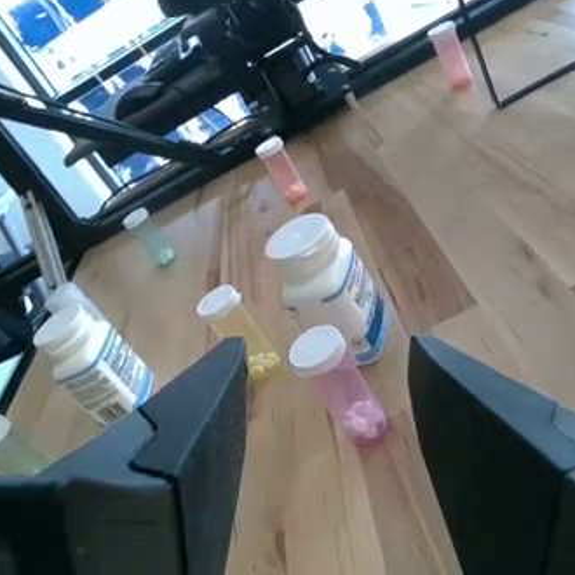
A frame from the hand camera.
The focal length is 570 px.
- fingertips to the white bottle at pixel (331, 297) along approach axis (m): 0.17
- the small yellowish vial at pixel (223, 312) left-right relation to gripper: left
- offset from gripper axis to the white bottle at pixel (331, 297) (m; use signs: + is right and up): (0.01, -0.06)
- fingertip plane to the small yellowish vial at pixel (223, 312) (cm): 21
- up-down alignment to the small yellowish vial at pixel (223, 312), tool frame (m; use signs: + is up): -0.09
